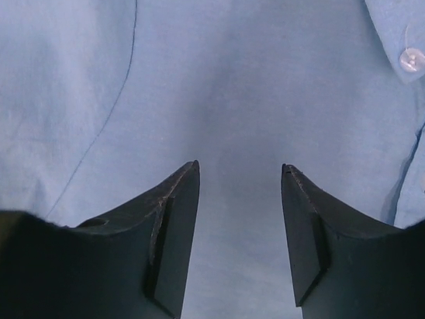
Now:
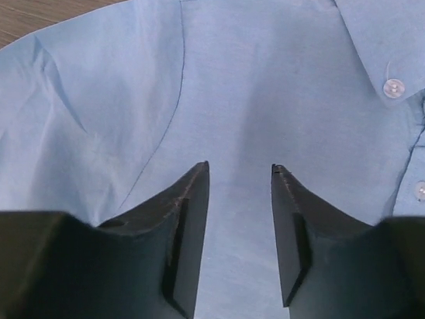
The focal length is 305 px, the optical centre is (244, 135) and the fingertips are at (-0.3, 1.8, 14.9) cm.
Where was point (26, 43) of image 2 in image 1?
out of view
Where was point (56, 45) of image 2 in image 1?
out of view
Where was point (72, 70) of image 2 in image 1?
out of view
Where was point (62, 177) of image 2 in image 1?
out of view
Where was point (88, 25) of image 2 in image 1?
out of view
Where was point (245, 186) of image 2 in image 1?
[217, 178]
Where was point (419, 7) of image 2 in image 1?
out of view
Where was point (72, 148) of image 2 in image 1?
out of view
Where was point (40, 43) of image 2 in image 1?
out of view
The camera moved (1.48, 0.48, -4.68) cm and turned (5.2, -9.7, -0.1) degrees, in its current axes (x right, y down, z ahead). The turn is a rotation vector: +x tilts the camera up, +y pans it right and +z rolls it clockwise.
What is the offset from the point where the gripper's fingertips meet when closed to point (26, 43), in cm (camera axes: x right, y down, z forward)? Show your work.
Same point in image 1: out of view, so can't triangulate
Depth by eye ≈ 27.1 cm
Right of the camera ≈ -19.7 cm
Down from the camera ≈ -8.3 cm
From the fingertips = (right, down, depth) - fingertips = (-19.7, -8.3, 27.1) - (-0.3, 1.8, 14.9) = (-19.4, -10.1, 12.2) cm
Between the fingers? no
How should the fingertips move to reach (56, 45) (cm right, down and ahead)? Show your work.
Same point in image 1: out of view, so can't triangulate
Depth by eye ≈ 25.6 cm
Right of the camera ≈ -16.0 cm
Down from the camera ≈ -7.7 cm
From the fingertips = (right, down, depth) - fingertips = (-16.0, -7.7, 25.6) - (-0.3, 1.8, 14.9) = (-15.7, -9.5, 10.7) cm
Between the fingers? no
